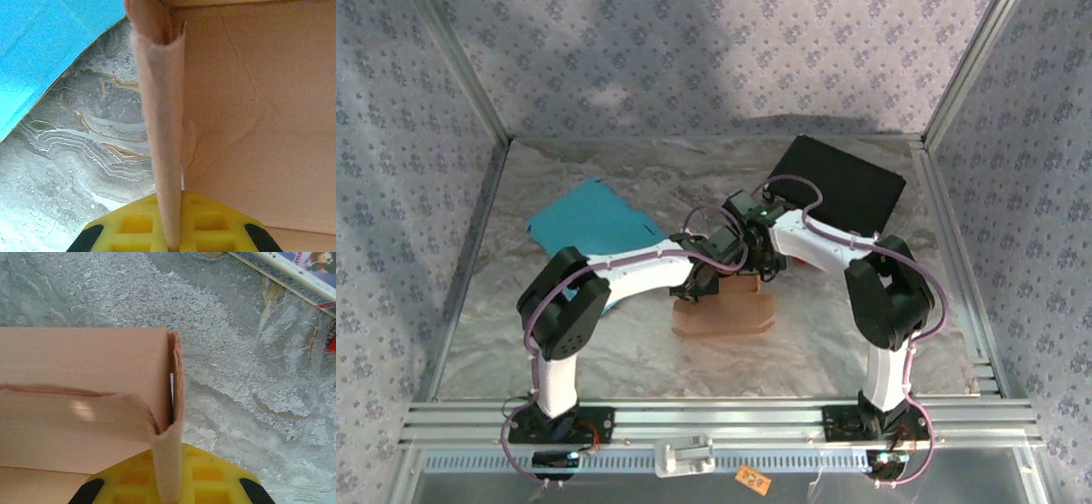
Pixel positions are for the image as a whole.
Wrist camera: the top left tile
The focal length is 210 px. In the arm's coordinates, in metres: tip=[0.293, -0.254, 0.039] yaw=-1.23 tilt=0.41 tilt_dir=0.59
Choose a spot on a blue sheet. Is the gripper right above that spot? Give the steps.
Blue sheet: at (47, 47)
Spot straight below the gripper: (178, 185)
Gap right in the picture ≈ -0.061 m
Gap up in the picture ≈ 0.073 m
Picture right, in the arm's axes = (cos(yaw), sin(yaw)) = (cos(-1.23), sin(-1.23)) = (0.334, -0.942)
Picture up, in the arm's axes = (-sin(yaw), cos(yaw)) = (0.942, 0.334)
Move = gap right × picture right + gap up × picture up = -0.061 × (0.334, -0.942) + 0.073 × (0.942, 0.334) = (0.048, 0.082) m
Goal = tip + move = (0.293, -0.254) + (0.048, 0.082) = (0.341, -0.172) m
Distance to move = √(0.048² + 0.082²) = 0.095 m
Lined up (within 0.02 m)? 0.095 ≥ 0.02, so no
